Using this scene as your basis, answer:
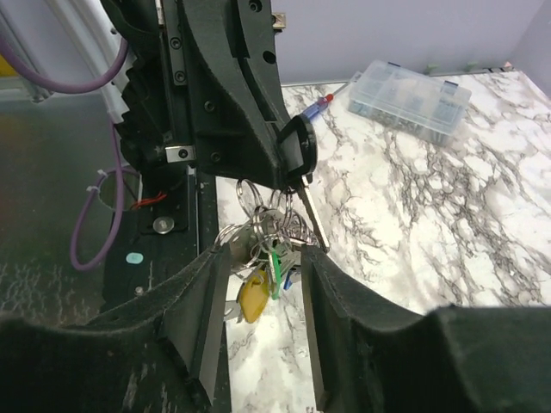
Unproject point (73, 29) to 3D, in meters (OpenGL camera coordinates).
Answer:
(-0.218, 0.191, -0.355)

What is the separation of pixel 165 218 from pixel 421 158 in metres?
0.44

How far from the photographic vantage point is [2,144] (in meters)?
0.59

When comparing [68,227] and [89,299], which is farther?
[68,227]

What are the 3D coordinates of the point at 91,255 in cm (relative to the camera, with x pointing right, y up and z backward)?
(-25.8, -6.5, -46.4)

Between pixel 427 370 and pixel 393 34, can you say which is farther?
pixel 393 34

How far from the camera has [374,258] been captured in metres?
0.47

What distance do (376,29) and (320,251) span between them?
2.315 feet

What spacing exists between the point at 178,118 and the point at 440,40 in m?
0.74

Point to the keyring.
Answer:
(250,196)

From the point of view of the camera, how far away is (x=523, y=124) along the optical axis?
653mm

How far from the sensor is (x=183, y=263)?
46.5 cm

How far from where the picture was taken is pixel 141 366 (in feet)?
0.22

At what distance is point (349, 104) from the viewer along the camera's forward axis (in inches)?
25.97

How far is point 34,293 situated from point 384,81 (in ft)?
2.21

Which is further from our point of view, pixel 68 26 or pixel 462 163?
pixel 462 163

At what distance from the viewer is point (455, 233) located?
19.75 inches

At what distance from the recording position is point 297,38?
68.2cm
